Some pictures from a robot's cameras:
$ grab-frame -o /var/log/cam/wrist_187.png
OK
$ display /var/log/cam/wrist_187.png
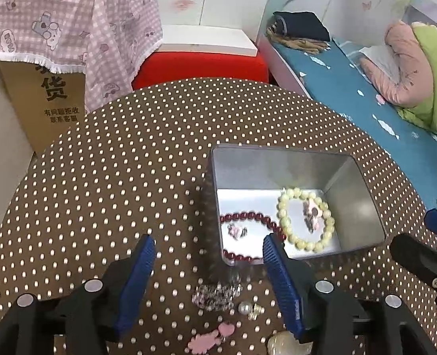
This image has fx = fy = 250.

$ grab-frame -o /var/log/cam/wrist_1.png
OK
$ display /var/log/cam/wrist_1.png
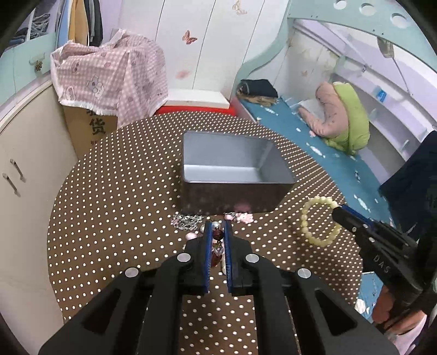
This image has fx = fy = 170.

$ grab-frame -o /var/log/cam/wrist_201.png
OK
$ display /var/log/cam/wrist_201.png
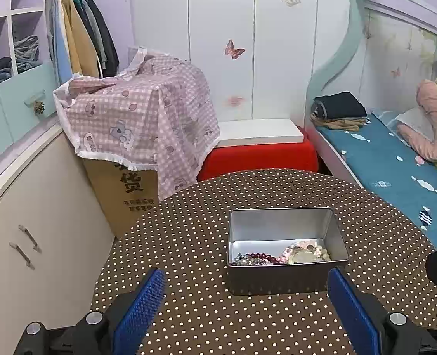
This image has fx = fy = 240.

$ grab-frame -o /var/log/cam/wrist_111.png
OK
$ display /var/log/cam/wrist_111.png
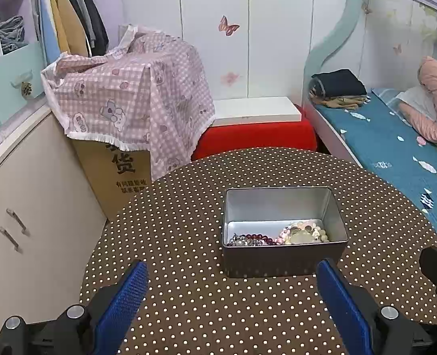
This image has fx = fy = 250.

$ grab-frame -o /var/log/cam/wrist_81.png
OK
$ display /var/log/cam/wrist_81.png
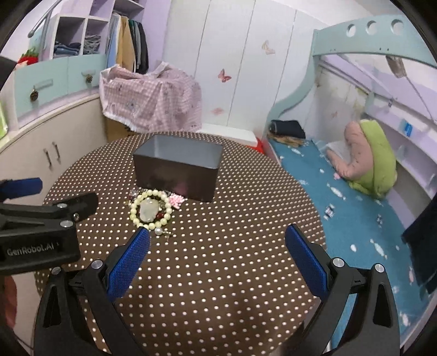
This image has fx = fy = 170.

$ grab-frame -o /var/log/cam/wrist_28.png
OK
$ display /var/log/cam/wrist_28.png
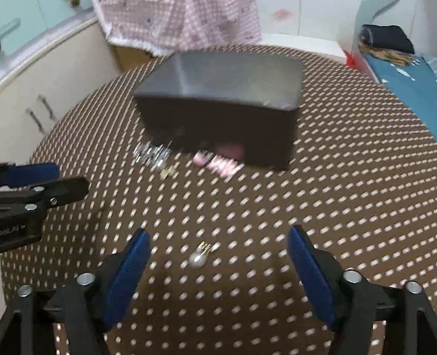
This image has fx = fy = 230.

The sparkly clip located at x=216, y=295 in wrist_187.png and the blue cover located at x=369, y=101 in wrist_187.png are 128cm apart.
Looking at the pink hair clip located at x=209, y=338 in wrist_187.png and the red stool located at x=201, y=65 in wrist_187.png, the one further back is the red stool.
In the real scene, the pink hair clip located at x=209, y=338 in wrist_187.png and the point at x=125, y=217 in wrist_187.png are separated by 13cm, point to point.
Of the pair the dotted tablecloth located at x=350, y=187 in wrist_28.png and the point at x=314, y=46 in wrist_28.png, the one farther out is the point at x=314, y=46 in wrist_28.png.
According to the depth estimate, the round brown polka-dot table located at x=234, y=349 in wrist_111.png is 23cm from the camera.
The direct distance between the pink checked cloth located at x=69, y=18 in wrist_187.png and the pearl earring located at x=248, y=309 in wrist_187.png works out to 77cm.
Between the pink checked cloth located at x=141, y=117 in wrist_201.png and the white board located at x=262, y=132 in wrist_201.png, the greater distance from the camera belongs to the white board.
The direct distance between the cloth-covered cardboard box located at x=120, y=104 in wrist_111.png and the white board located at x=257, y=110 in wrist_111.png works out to 88cm.
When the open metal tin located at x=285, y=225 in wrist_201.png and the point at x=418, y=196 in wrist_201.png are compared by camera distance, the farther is the point at x=418, y=196 in wrist_201.png.
